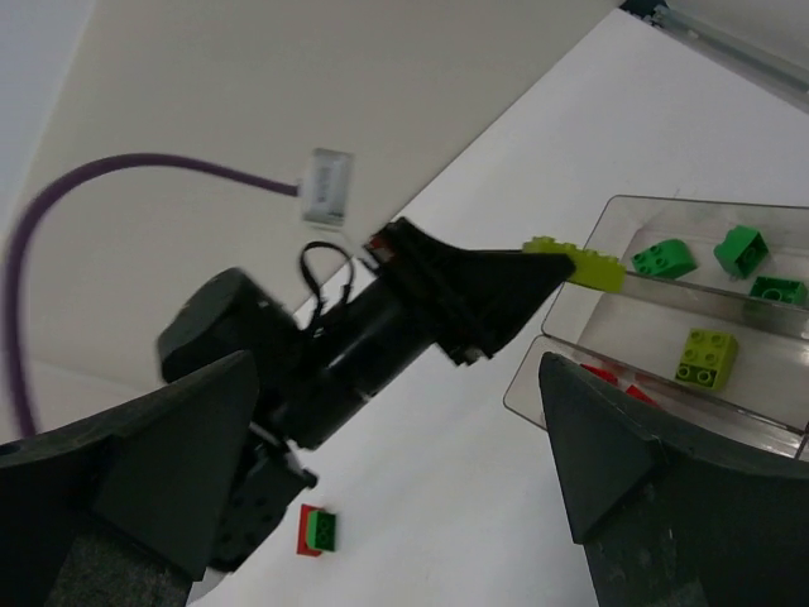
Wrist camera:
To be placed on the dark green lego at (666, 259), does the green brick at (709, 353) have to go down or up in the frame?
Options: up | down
up
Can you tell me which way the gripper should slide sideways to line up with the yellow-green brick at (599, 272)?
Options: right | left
right
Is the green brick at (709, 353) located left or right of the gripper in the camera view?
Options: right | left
right
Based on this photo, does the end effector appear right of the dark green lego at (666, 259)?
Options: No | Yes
No
